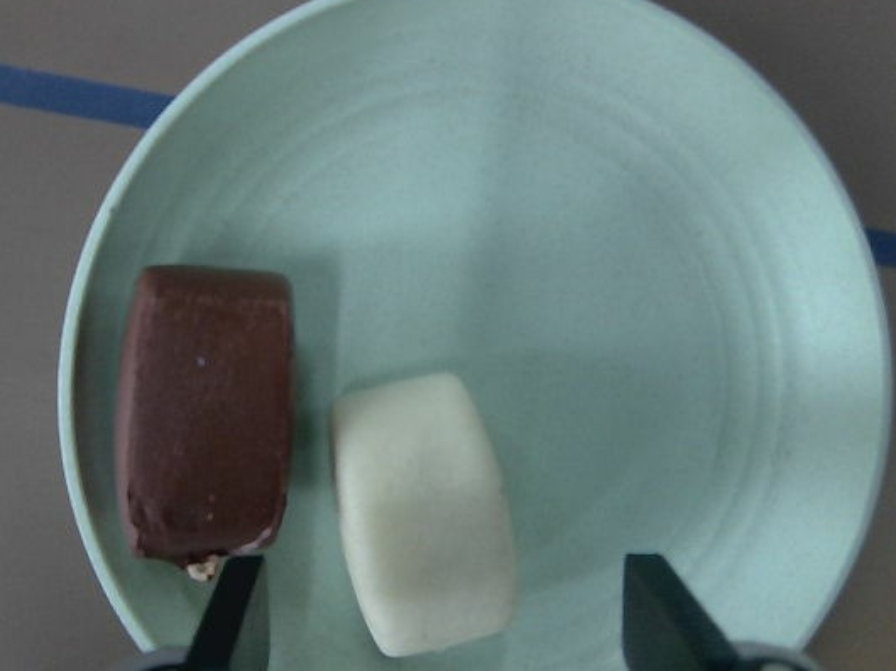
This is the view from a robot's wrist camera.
Do you know how far the fingertips are from the pale green plate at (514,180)? Roughly is fine. 10 centimeters
